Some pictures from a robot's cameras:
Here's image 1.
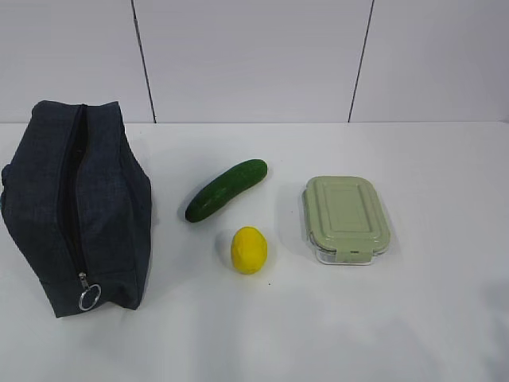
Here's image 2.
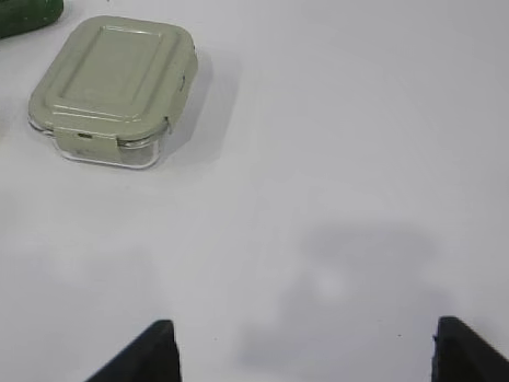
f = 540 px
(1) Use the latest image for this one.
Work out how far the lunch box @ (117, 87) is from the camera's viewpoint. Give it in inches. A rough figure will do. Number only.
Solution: 16
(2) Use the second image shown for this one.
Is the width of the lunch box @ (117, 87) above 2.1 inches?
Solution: yes
